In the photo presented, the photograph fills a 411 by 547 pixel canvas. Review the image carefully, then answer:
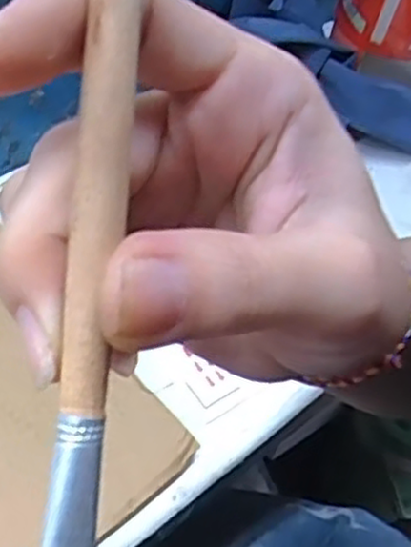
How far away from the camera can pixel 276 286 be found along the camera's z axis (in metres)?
0.134

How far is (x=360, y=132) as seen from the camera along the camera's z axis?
544 mm

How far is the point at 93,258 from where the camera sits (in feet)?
0.403

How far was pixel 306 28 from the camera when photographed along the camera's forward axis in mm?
538

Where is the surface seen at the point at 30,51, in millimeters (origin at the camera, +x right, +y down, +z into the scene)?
(-28, -36, 116)

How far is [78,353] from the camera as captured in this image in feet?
0.402

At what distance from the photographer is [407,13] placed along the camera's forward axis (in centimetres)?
51.4

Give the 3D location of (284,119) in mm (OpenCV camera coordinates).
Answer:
(17, -33, 156)

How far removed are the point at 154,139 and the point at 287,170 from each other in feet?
0.096

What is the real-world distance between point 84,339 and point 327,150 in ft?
0.238

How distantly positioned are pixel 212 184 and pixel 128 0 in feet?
0.174

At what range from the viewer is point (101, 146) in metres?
0.123

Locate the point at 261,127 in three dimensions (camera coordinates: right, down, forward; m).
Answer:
(0.012, -0.031, 0.155)

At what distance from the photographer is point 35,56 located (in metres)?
0.117

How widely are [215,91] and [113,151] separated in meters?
0.037

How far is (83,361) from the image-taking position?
0.402ft
